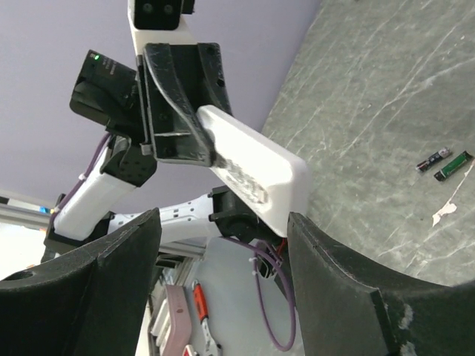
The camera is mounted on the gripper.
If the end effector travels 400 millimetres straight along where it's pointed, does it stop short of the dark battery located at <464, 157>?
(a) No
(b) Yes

a

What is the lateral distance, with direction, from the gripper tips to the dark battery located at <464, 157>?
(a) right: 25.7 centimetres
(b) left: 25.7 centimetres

a

